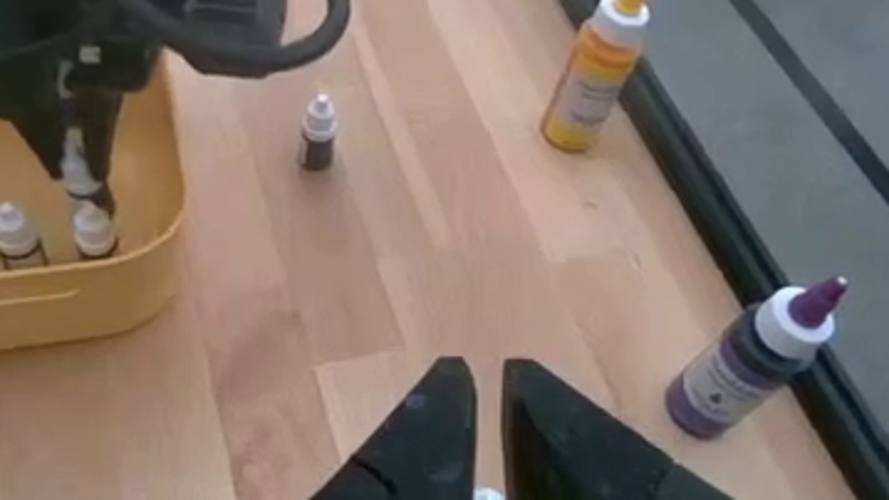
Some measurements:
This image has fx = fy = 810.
Q1. Estimate the camera's range to the purple bottle.
A: 620 mm
B: 336 mm
A1. B

Q2. How far should the jaws open to grab the purple bottle?
A: 32 mm
B: 56 mm
A2. A

